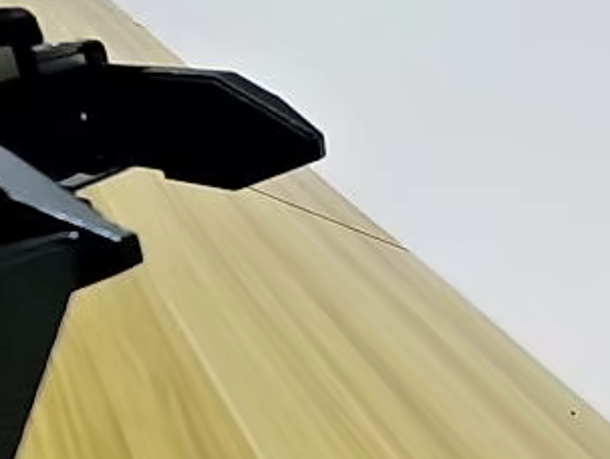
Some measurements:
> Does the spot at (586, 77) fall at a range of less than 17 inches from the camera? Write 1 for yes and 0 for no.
0
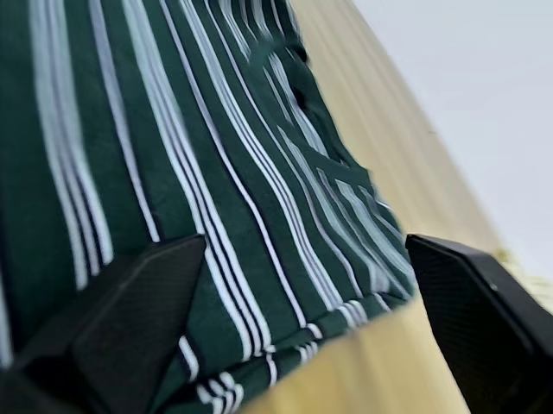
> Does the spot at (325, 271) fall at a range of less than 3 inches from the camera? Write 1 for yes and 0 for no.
0
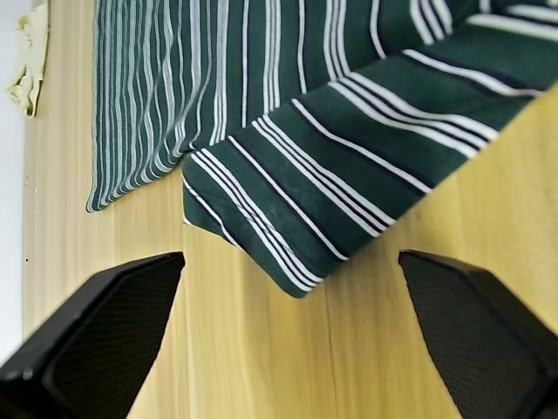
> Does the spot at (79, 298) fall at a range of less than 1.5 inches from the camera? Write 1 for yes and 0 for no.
0
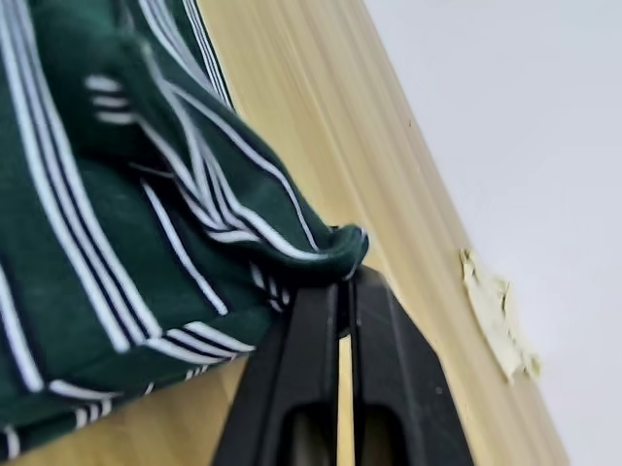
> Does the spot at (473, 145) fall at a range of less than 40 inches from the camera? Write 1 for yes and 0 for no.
1
